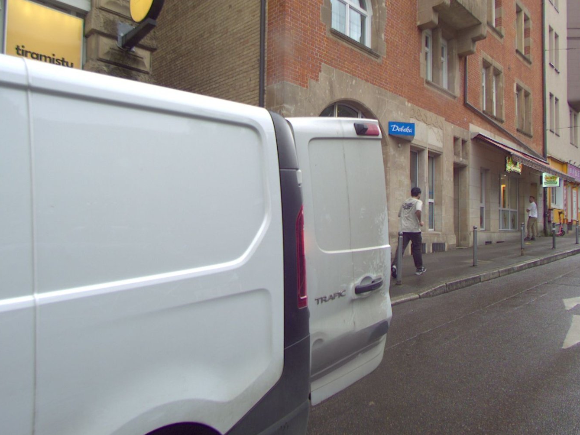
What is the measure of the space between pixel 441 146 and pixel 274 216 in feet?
42.1

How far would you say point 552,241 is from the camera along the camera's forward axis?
1777cm

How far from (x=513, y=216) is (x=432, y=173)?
7276 mm

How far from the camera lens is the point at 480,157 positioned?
15.9 meters

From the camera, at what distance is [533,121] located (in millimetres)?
20554

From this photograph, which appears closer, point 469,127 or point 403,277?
point 403,277

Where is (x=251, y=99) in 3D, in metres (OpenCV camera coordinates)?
(-0.15, -0.45, 1.67)

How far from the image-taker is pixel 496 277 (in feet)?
31.2

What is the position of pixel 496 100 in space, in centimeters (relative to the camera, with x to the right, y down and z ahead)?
(793, -435, 1697)

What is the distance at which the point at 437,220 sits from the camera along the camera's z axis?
13.9m

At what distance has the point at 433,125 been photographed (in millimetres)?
13273

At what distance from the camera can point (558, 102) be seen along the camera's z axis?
934 inches

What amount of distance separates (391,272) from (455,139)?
7637mm

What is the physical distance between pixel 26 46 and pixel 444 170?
545 inches

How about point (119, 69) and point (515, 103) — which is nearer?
point (119, 69)

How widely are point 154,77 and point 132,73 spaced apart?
14cm

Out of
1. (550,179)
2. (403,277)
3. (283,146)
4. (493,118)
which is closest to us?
(283,146)

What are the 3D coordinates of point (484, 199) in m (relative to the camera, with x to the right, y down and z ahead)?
(7.39, -0.69, 16.81)

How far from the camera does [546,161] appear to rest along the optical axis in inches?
774

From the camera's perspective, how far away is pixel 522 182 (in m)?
19.9

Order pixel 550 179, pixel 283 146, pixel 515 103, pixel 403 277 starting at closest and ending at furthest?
pixel 283 146 < pixel 403 277 < pixel 515 103 < pixel 550 179

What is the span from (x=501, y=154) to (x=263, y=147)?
18.0 meters

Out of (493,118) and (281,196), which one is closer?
(281,196)
